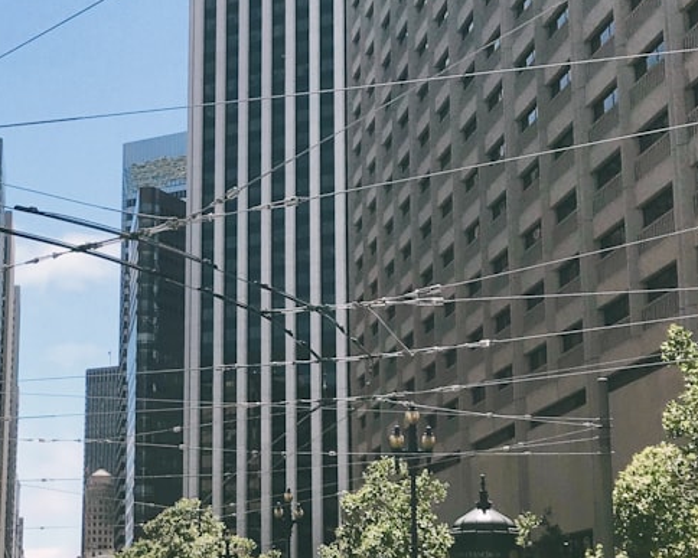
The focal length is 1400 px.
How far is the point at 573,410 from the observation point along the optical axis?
61010 mm

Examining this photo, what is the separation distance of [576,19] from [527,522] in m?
22.2

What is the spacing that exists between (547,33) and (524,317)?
13.4 meters

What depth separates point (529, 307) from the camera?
6560 cm

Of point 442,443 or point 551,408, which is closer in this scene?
point 551,408

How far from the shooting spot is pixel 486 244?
72.7 metres

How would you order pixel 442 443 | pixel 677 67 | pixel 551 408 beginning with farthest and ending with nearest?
pixel 442 443 → pixel 551 408 → pixel 677 67

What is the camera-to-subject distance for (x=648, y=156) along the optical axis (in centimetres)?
5433

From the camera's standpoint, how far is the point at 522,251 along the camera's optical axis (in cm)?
6771

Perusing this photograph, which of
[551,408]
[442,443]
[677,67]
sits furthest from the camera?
[442,443]

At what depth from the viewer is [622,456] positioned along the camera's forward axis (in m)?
52.5

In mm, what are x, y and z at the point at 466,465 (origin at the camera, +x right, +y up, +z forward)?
(6064, -9601, 72400)

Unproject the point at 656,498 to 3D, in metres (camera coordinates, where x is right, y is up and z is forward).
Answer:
(7.20, -5.13, 32.90)

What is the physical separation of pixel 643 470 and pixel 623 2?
88.3 ft

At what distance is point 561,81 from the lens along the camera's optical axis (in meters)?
65.0

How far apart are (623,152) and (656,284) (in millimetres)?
5832

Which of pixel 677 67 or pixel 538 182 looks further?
pixel 538 182

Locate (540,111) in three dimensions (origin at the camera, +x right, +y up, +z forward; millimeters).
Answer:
(8978, 7855, 66350)

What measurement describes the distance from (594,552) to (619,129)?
18387 millimetres

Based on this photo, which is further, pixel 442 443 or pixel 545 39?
pixel 442 443

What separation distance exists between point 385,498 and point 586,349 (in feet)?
37.2

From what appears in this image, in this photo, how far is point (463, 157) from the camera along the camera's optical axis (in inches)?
3037

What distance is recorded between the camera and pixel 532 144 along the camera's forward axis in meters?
67.3
